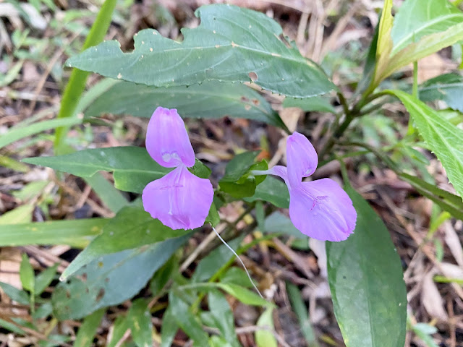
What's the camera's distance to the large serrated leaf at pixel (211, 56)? Roughly 5.3 inches.
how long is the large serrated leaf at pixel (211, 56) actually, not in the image Roughly 2.7 inches.
